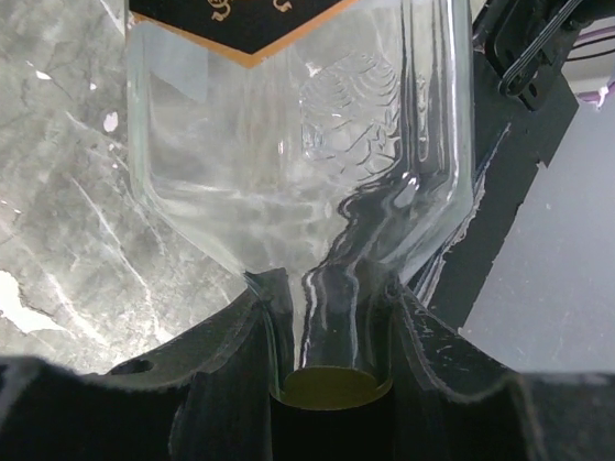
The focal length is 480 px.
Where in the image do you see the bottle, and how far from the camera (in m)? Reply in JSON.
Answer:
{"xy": [297, 124], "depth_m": 0.107}

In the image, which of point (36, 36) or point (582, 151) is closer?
point (36, 36)

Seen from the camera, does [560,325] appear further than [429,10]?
Yes

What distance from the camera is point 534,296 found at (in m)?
0.371

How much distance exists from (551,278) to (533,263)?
0.034m

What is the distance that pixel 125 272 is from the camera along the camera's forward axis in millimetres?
221

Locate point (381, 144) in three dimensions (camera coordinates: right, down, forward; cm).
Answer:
(1.7, -2.0, 10.8)

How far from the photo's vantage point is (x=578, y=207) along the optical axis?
38.8 cm

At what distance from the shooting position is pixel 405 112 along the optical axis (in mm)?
108

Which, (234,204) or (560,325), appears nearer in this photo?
(234,204)

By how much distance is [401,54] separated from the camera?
0.345 feet

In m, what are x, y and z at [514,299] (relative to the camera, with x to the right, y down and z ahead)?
(0.162, 0.054, 0.358)

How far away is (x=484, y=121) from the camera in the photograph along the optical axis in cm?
31.8

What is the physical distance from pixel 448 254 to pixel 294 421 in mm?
234

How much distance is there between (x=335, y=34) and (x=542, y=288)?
1.131 ft

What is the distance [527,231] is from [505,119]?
0.091 m

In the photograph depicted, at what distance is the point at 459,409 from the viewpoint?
4.2cm

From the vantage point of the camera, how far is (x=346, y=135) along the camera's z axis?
0.107m
